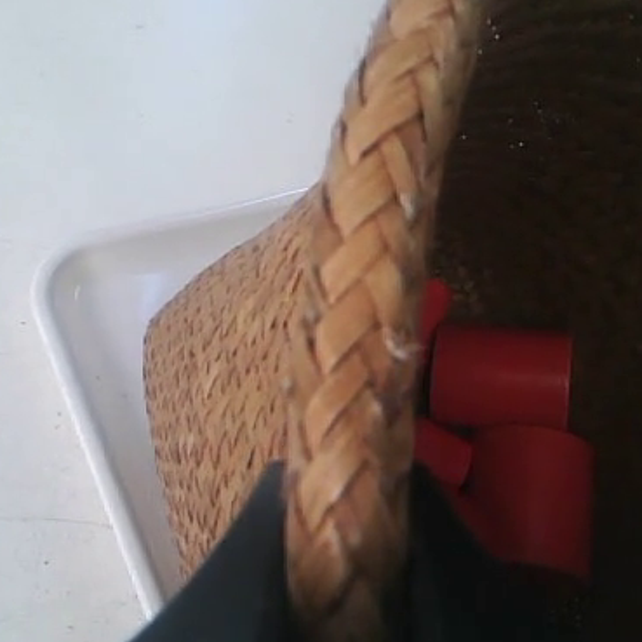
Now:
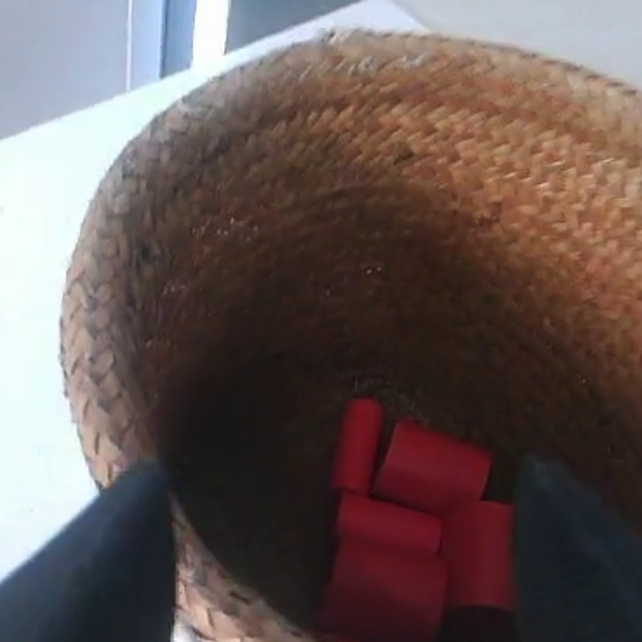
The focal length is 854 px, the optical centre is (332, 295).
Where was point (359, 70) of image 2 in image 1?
out of view
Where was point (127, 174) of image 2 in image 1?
out of view
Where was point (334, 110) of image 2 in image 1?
out of view
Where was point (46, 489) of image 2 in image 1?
out of view
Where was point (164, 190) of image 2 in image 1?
out of view
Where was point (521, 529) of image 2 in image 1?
on the gripper
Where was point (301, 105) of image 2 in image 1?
out of view
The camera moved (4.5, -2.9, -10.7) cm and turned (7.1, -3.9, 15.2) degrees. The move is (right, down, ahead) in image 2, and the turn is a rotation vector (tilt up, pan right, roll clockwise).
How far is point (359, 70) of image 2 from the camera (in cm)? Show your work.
In image 1: out of view, so can't triangulate
Depth by eye ≈ 33.8 cm
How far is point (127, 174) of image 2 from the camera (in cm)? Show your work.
In image 1: out of view, so can't triangulate
Depth by eye ≈ 27.6 cm
